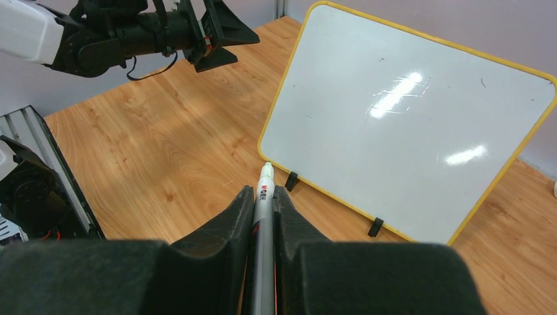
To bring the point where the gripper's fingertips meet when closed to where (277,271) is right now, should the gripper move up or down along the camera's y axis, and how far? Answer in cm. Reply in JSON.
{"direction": "down", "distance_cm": 1.9}

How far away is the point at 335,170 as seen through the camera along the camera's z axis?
47.1 centimetres

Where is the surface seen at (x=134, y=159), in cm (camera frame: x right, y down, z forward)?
(-27.4, 0.7, 54.3)

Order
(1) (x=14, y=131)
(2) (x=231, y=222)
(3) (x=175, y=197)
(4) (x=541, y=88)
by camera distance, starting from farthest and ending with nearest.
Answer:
(1) (x=14, y=131), (3) (x=175, y=197), (4) (x=541, y=88), (2) (x=231, y=222)

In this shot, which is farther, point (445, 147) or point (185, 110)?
point (185, 110)

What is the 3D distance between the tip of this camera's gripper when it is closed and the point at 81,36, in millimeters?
329

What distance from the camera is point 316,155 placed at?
482 mm

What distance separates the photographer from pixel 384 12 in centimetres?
66.1

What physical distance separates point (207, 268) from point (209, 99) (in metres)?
0.630

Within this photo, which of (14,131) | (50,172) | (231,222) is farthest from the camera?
(14,131)

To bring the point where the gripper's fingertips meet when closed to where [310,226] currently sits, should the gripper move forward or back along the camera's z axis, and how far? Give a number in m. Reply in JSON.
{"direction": "back", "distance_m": 0.057}

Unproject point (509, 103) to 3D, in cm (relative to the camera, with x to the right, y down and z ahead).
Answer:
(29.3, -6.6, 35.0)

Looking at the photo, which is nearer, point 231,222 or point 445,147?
point 231,222

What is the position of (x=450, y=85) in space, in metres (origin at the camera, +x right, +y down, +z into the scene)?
(0.236, -0.094, 0.377)

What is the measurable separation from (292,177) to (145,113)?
364mm

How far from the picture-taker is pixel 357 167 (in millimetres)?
455

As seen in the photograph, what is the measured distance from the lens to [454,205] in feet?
1.305

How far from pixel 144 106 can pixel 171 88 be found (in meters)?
0.077

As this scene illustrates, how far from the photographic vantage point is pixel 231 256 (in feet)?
0.253

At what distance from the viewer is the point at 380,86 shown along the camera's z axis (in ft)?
1.373

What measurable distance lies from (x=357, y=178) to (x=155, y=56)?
1.929 ft

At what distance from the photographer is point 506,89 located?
350mm

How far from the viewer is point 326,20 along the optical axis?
0.431 m

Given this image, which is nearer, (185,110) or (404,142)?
(404,142)

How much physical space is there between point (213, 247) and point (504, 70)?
16.90 inches

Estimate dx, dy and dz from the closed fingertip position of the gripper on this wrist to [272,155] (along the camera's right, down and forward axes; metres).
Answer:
(0.001, -0.019, 0.362)

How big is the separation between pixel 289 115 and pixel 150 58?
0.444m
